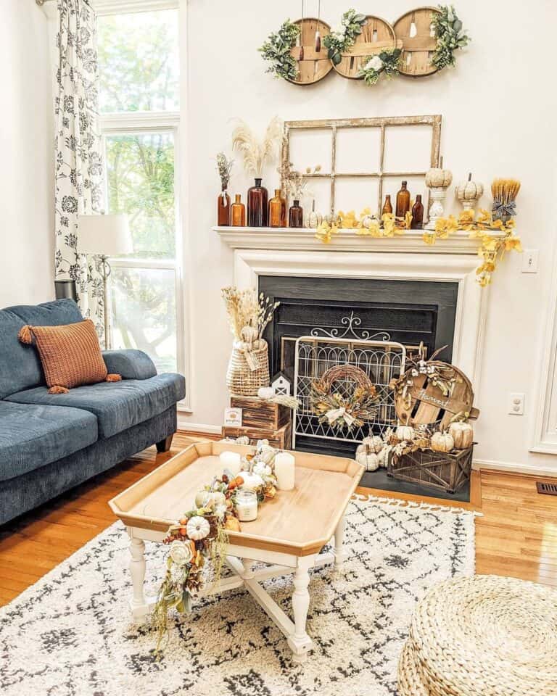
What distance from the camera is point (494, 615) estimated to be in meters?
1.55

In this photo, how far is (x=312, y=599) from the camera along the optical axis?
87.4 inches

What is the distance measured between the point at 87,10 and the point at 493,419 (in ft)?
12.2

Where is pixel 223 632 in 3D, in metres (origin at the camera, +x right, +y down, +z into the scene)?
(-0.19, 0.99, 2.02)

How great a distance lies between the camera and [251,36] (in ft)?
11.9

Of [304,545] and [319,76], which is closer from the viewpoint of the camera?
[304,545]

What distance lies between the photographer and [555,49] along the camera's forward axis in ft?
10.3

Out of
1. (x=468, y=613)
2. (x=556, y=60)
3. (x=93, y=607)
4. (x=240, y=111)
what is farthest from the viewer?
(x=240, y=111)

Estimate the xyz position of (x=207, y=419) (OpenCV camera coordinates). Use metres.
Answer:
(-0.51, 0.51, 4.13)

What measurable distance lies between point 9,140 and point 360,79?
226 cm

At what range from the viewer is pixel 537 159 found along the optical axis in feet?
10.7

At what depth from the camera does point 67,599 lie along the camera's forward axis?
2195 mm

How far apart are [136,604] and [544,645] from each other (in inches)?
51.1

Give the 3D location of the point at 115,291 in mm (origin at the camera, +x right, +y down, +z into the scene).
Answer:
(-1207, -422, 4324)

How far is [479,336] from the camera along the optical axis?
3.44 meters

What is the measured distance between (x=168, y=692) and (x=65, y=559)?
934mm

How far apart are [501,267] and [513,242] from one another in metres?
0.22

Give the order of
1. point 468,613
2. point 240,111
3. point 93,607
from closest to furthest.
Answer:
point 468,613 → point 93,607 → point 240,111

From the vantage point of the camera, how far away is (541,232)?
130 inches

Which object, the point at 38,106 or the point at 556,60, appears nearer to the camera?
the point at 556,60

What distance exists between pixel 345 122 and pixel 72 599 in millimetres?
2916

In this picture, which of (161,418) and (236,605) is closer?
(236,605)

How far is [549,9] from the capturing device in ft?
10.3
